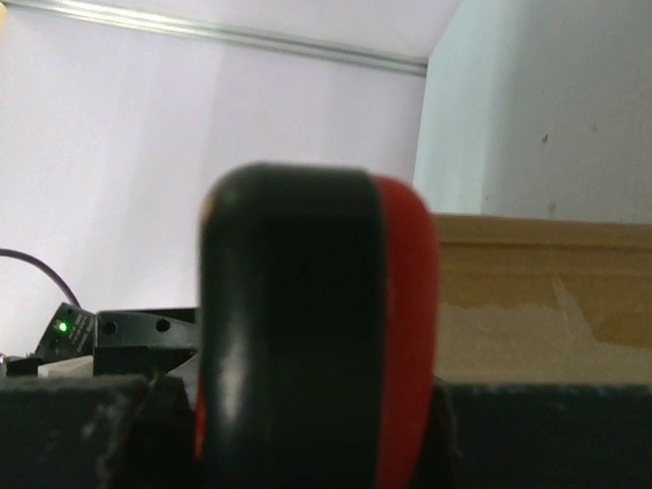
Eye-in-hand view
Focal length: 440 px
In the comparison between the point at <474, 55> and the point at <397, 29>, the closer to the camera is the point at <474, 55>.
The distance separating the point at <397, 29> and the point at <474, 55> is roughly 0.275 metres.
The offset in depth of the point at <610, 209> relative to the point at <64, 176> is -0.590 metres.
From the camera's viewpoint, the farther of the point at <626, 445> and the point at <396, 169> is the point at <396, 169>.
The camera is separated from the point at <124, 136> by 0.919 metres.
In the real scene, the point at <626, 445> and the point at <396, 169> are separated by 0.947 metres, point to point.
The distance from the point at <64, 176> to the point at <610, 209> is 0.963 metres.
